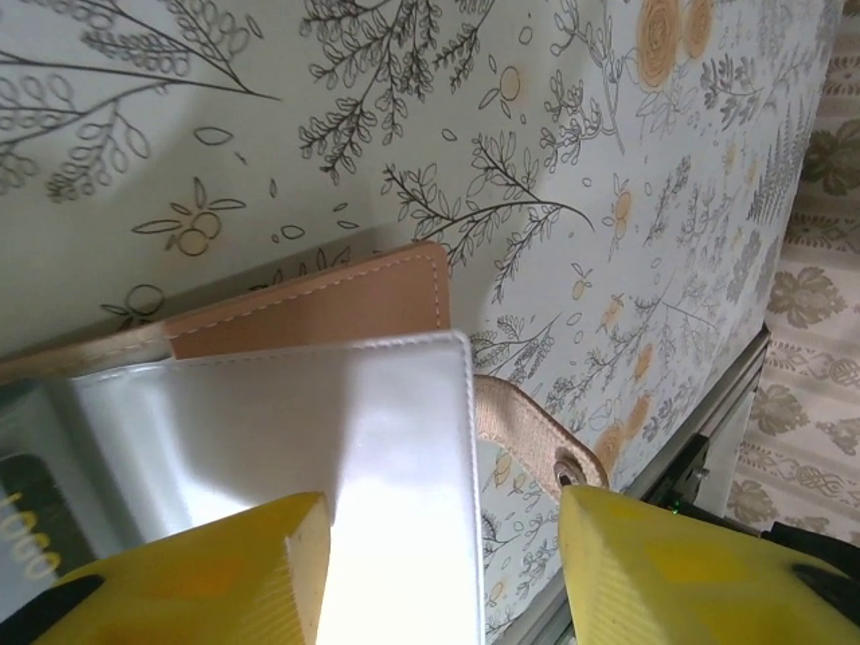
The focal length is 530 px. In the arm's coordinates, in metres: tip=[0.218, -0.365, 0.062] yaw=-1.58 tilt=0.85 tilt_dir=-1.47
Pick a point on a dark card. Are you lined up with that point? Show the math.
Dark card: pixel (20, 531)
Where the gripper would land if it went straight down: (409, 493)
Error right in the image ≈ -0.053 m
Error up in the image ≈ 0.014 m, after correcting for the viewing angle (in raw pixels, the point is below the landing spot)
Image right, in the arm's axes = (cos(yaw), sin(yaw)) = (cos(-1.58), sin(-1.58)) = (-0.009, -1.000)
Image up, in the arm's axes = (-sin(yaw), cos(yaw)) = (1.000, -0.009)
Move = error right × image right + error up × image up = -0.053 × (-0.009, -1.000) + 0.014 × (1.000, -0.009) = (0.014, 0.053) m
Goal = tip + move = (0.218, -0.365) + (0.014, 0.053) = (0.232, -0.312) m
Length of the move = √(0.014² + 0.053²) = 0.055 m
Lined up (within 0.02 m)? 0.055 ≥ 0.02, so no
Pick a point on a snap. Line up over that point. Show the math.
Snap: pixel (570, 472)
Where the gripper would land if it went straight down: (409, 493)
Error right in the image ≈ 0.036 m
Error up in the image ≈ -0.008 m, after correcting for the viewing angle (in raw pixels, the point is above the landing spot)
Image right, in the arm's axes = (cos(yaw), sin(yaw)) = (cos(-1.58), sin(-1.58)) = (-0.009, -1.000)
Image up, in the arm's axes = (-sin(yaw), cos(yaw)) = (1.000, -0.009)
Move = error right × image right + error up × image up = 0.036 × (-0.009, -1.000) + (-0.008) × (1.000, -0.009) = (-0.008, -0.036) m
Goal = tip + move = (0.218, -0.365) + (-0.008, -0.036) = (0.210, -0.401) m
Length of the move = √((-0.008)² + (-0.036)²) = 0.037 m
Lined up before moving (within 0.02 m)? 0.037 ≥ 0.02, so no
